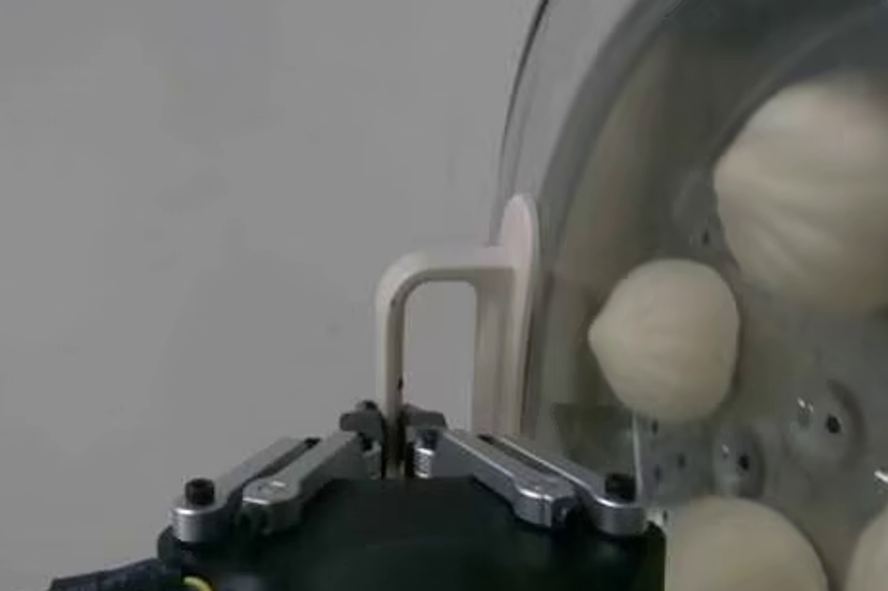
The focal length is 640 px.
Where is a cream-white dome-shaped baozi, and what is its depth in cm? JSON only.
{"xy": [840, 183], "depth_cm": 18.1}
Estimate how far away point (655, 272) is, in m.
0.29
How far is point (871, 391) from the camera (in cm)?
20.8
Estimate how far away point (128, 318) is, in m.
0.54
